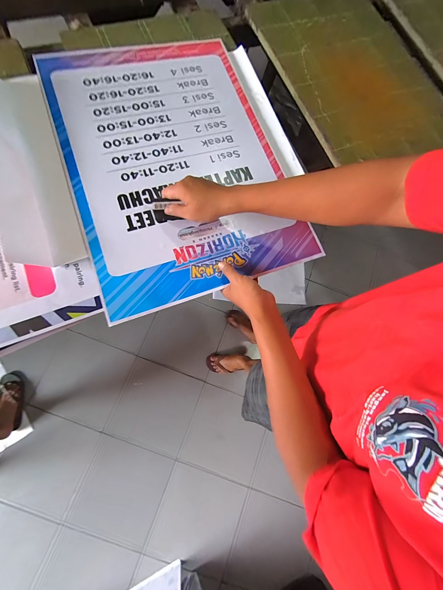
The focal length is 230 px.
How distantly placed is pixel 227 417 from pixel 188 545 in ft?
2.084

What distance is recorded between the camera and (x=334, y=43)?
2.086 feet

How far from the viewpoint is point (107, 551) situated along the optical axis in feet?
3.411

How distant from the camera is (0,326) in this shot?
1.237 ft

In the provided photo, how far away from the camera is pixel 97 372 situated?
118.9 cm

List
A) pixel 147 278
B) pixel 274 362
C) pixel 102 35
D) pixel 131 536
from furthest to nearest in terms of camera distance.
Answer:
pixel 131 536 → pixel 102 35 → pixel 147 278 → pixel 274 362

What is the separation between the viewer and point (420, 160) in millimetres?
258

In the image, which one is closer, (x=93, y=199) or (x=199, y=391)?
(x=93, y=199)

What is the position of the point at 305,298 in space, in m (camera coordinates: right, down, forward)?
(0.530, 0.021, 1.444)

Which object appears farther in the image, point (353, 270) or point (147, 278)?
point (353, 270)

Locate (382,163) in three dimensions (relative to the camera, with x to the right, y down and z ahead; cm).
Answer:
(20.2, -16.6, 28.7)

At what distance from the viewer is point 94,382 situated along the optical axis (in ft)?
3.872

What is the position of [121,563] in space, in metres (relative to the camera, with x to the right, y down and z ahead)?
(-0.454, 1.226, 1.040)

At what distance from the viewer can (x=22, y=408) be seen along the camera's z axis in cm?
110.3

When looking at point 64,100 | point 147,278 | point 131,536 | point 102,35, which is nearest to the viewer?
point 147,278

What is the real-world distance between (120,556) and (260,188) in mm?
1613

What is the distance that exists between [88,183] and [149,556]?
1553 millimetres

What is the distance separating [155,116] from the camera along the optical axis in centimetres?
49.4

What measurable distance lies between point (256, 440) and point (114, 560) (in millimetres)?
819

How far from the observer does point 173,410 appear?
4.053 feet

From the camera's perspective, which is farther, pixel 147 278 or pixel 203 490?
pixel 203 490

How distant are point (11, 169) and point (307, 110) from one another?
0.660 metres

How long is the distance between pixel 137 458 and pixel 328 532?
162.7 centimetres
